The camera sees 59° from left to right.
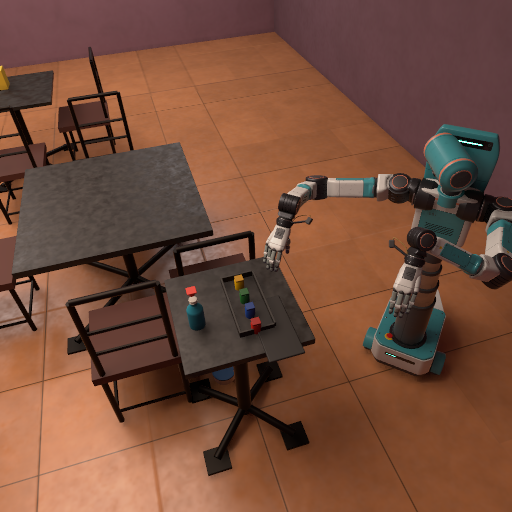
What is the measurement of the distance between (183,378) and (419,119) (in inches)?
121.76

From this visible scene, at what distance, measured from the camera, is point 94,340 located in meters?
2.249

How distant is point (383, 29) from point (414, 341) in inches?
125.04

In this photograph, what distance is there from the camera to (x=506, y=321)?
9.196ft

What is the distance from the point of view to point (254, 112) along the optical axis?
16.588 ft

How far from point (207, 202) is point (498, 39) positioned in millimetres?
2382

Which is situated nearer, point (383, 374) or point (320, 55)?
point (383, 374)

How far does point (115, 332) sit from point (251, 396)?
0.775 metres

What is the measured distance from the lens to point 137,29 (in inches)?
256.76

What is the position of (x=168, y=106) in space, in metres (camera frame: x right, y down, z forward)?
(-1.008, -1.722, 5.252)

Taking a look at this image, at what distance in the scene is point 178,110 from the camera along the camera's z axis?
5165mm

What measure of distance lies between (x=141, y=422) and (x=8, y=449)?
671 millimetres

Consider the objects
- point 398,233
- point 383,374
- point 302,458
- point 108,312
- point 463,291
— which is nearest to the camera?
point 302,458

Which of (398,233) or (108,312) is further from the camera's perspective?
(398,233)

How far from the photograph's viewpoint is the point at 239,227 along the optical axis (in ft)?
11.728

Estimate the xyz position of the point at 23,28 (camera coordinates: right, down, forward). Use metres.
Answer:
(-3.116, -3.049, 6.109)

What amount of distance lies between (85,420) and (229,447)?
79.0 cm

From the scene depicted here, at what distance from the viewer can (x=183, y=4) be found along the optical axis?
6.490 m

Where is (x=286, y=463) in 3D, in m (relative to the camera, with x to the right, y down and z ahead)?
(0.148, 1.010, 2.219)

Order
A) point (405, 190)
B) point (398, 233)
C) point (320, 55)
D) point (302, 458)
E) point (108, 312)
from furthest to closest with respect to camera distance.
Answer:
point (320, 55) > point (398, 233) > point (108, 312) > point (302, 458) > point (405, 190)

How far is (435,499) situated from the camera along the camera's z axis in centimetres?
207.5

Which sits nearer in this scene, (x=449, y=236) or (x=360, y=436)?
(x=449, y=236)

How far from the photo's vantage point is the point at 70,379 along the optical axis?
2613 millimetres
